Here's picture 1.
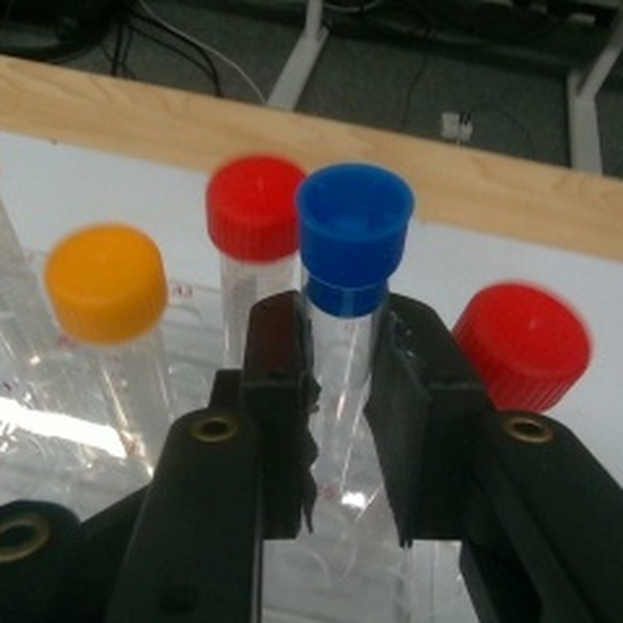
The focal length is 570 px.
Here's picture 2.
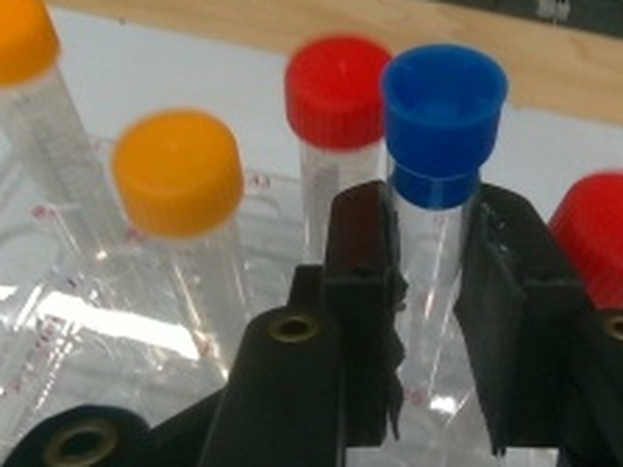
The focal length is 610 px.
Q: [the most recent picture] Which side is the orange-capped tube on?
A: left
